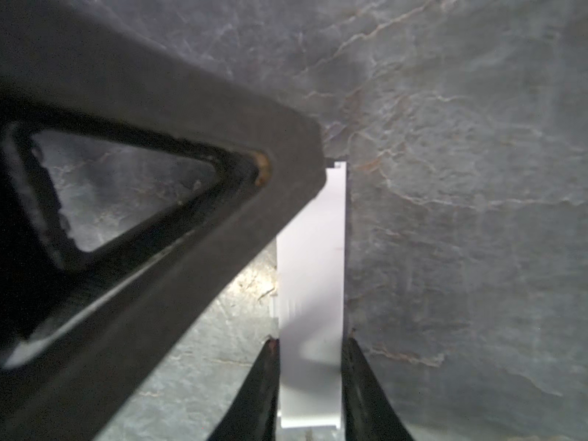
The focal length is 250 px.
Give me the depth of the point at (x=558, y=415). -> 8.4 centimetres
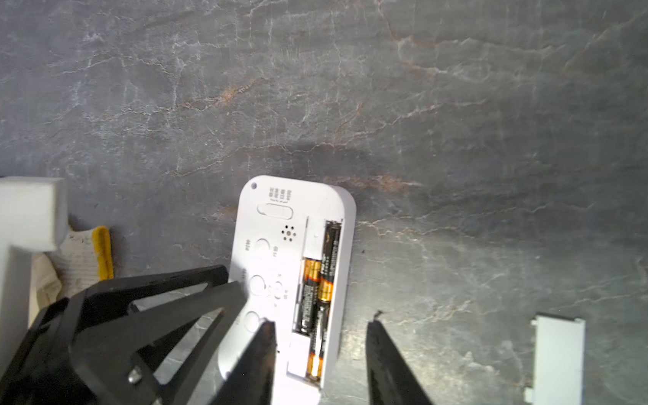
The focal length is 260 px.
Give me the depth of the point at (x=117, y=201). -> 26.6 centimetres
